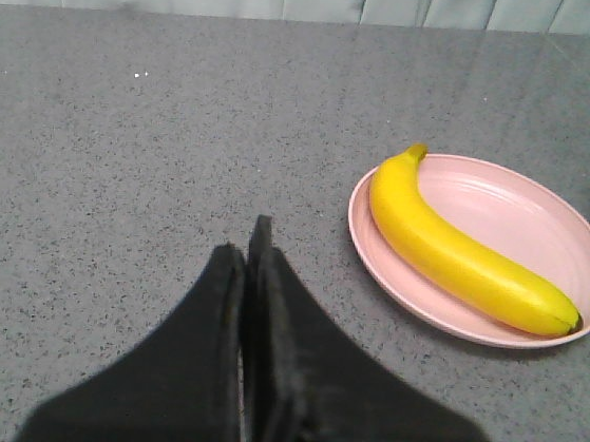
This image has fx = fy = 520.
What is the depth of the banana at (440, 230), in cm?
37.9
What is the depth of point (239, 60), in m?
0.662
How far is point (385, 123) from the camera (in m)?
0.567
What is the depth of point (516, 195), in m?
0.461
